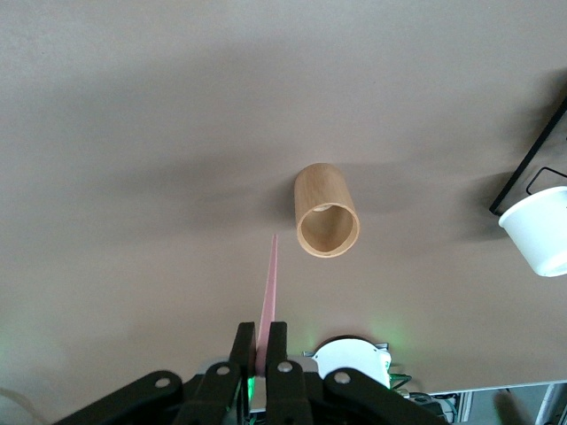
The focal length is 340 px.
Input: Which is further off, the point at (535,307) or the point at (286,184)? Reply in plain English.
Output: Of the point at (535,307) and the point at (286,184), the more remote from the camera is the point at (535,307).
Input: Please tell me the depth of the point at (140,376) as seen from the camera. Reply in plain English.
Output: The point at (140,376) is at a depth of 31.0in.
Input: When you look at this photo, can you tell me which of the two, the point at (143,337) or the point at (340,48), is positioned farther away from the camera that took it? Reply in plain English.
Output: Of the two, the point at (143,337) and the point at (340,48), the farther is the point at (143,337).
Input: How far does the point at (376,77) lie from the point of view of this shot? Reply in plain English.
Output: The camera sees the point at (376,77) at a depth of 17.8in.
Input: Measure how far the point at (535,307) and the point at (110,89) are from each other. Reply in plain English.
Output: The vector from the point at (535,307) to the point at (110,89) has a length of 33.3in.
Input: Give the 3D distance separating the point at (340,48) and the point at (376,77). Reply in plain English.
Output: The real-world distance between the point at (340,48) and the point at (376,77) is approximately 2.4in.
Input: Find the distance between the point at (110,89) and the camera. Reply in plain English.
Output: The distance between the lens and the point at (110,89) is 18.0in.
